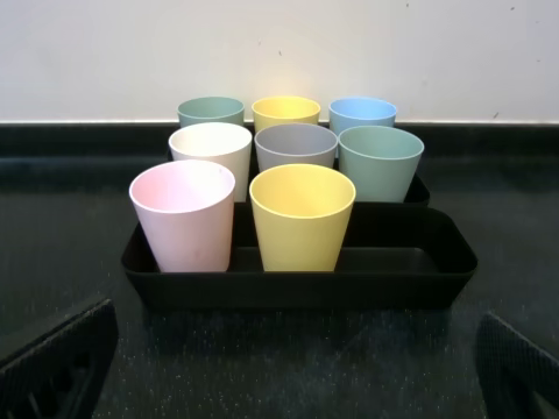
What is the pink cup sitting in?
A black tray

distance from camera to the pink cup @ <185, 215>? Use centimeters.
24.4

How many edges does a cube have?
12 edges

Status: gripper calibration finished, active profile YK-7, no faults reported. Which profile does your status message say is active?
YK-7

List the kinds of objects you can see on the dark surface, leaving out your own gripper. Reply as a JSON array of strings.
["cups", "trays"]

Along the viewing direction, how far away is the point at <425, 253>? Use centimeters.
34.4

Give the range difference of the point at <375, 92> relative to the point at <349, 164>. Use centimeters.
14.1

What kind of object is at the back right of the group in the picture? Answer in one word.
Cup

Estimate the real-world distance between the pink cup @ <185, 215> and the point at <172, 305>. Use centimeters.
8.0

